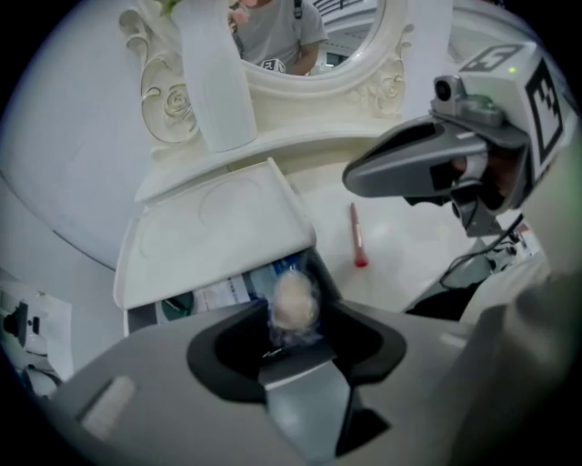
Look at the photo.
**How far from the camera would you say the blue-and-white pack at (227, 289) is? Tell me briefly.**
5.7 inches from the camera.

**How far away does the white box at (218, 231) sit from the point where this was shot? Tell me briefly.**
Around 5.1 inches.

**checking depth order, the surface at (352, 117) or the surface at (329, 126) nearer the camera? Tell me briefly.**
The surface at (329, 126) sits closer.

**I'd like to know how much farther the surface at (247, 182) is than the surface at (225, 249) from where the camera is. Tell me briefly.**
Something like 1.7 inches.

**So how far is the surface at (225, 249) from the white box at (218, 231)? Tell me briefly.**
Looks like 0.9 inches.

**I'd like the distance from the camera to the counter at (400, 245). Tell me briefly.**
Somewhere near 7.7 inches.

